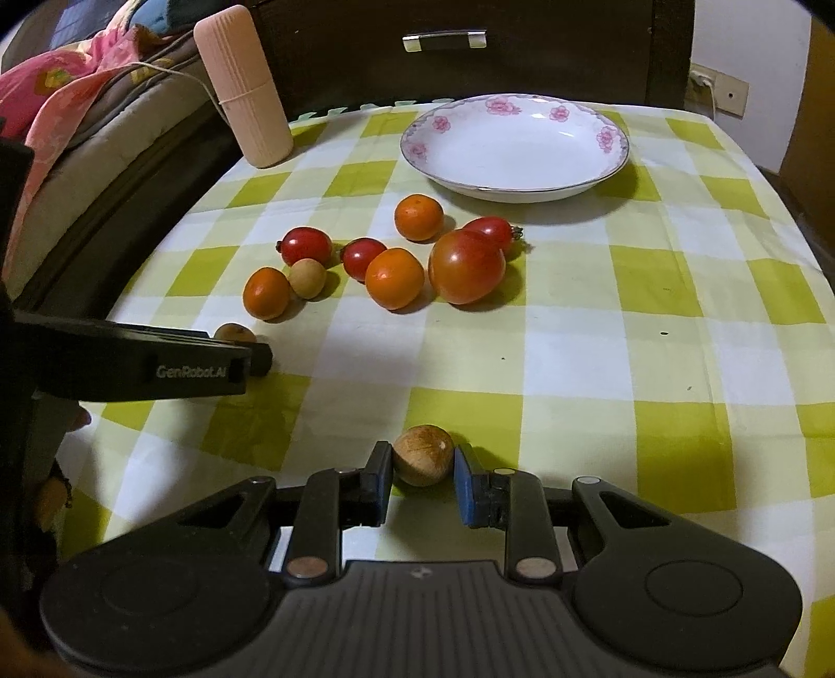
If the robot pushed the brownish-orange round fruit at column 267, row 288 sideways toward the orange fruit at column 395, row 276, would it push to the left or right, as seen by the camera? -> right
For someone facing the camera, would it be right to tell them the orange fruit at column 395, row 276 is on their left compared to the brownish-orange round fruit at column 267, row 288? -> yes
